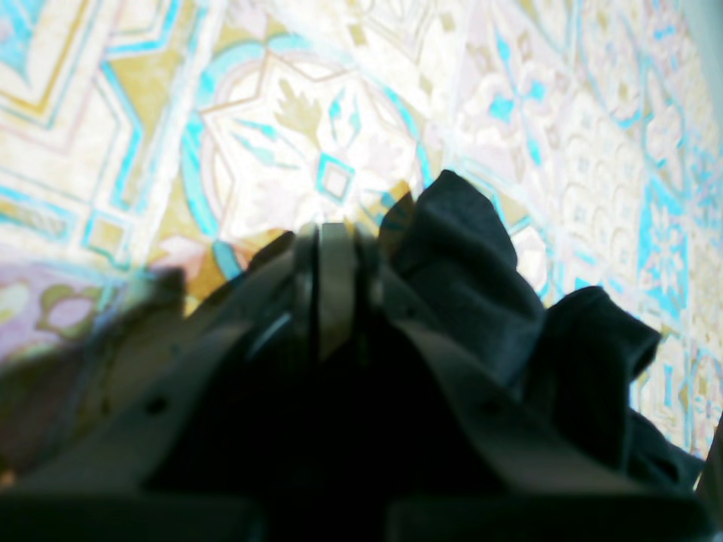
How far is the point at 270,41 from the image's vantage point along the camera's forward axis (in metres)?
0.135

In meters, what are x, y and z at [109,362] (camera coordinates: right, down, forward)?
(-0.067, 0.025, 0.104)

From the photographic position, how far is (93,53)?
0.103 meters

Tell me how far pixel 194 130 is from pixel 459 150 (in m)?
0.123

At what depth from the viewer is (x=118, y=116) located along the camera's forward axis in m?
0.107

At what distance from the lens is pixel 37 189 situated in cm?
9.6

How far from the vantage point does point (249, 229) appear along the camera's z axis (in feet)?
0.425

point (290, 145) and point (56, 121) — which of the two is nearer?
point (56, 121)

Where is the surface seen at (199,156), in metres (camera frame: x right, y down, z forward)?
(-0.049, -0.035, 0.120)

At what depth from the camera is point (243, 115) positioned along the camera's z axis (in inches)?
5.08

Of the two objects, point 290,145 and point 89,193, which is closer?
point 89,193

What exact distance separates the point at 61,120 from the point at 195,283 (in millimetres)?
54

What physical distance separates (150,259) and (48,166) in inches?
1.30

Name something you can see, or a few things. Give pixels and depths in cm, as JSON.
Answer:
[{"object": "table", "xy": [69, 113], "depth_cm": 10.0}]

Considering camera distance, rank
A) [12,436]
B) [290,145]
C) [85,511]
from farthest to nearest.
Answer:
[290,145]
[12,436]
[85,511]

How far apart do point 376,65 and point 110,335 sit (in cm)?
13.6

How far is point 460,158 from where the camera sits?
0.196 metres

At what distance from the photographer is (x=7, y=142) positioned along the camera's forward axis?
0.302ft
